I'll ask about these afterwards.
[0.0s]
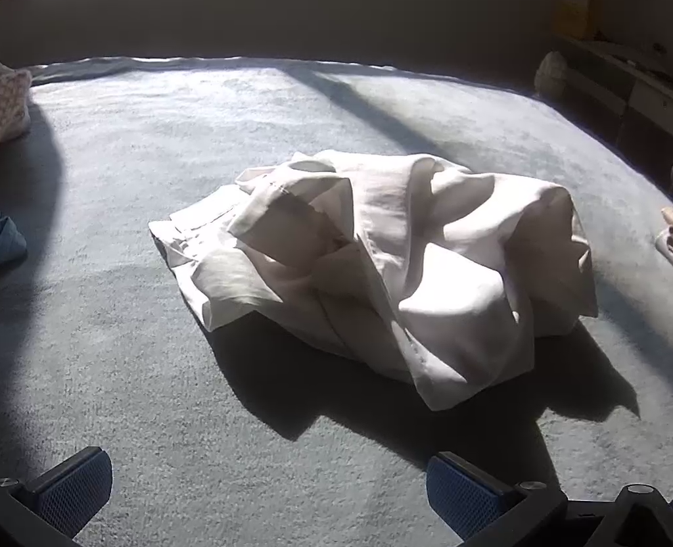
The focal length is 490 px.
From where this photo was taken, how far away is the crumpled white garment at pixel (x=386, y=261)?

The camera sees the crumpled white garment at pixel (x=386, y=261) at a depth of 0.313 m.

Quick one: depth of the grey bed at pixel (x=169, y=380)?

The distance from the camera to the grey bed at pixel (x=169, y=380) comes out to 0.283 m.

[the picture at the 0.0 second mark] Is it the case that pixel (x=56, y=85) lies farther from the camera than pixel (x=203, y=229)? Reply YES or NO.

YES

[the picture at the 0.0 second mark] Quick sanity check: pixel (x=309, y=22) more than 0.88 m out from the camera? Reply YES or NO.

YES

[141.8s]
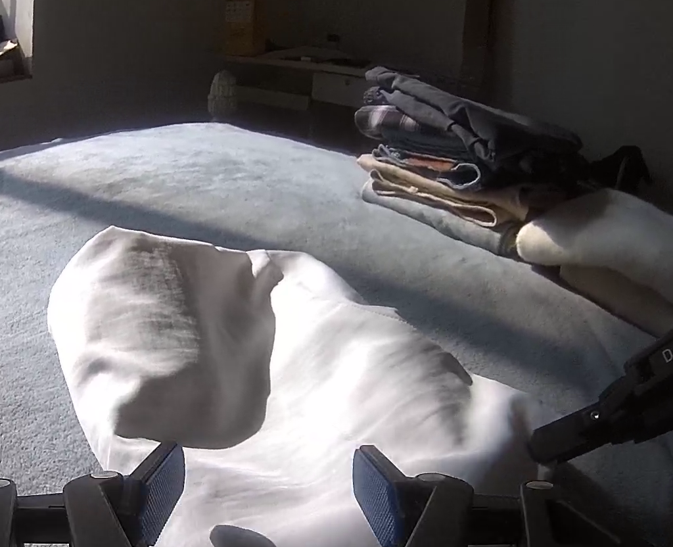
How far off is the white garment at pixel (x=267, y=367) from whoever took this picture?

In this image, the depth of the white garment at pixel (x=267, y=367) is roughly 0.265 m.

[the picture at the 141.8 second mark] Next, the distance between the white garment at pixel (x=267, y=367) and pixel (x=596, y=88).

From the white garment at pixel (x=267, y=367) to pixel (x=596, y=88) it is 1.522 m.

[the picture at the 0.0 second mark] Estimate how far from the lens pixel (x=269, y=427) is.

Along the camera's viewing axis, pixel (x=269, y=427) is 0.271 m out.

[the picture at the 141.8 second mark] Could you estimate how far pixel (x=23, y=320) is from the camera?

In camera coordinates, pixel (x=23, y=320) has a depth of 0.294 m.

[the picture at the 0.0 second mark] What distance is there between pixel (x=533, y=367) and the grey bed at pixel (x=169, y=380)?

Going straight from pixel (x=533, y=367) to the grey bed at pixel (x=169, y=380) covers 0.253 m.

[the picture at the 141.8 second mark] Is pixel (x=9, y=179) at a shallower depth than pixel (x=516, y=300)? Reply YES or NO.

NO

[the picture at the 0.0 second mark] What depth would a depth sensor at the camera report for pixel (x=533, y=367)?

Measured from the camera, pixel (x=533, y=367) is 0.336 m away.

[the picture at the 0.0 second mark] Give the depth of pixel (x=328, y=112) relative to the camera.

The camera sees pixel (x=328, y=112) at a depth of 0.695 m.

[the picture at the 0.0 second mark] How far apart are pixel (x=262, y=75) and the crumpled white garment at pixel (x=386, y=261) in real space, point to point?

From pixel (x=262, y=75) to the crumpled white garment at pixel (x=386, y=261) it is 0.618 m.

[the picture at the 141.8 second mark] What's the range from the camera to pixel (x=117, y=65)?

Relative to the camera, pixel (x=117, y=65) sits at a depth of 1.434 m.

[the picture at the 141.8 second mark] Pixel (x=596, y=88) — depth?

From the lens, pixel (x=596, y=88) is about 1.337 m away.

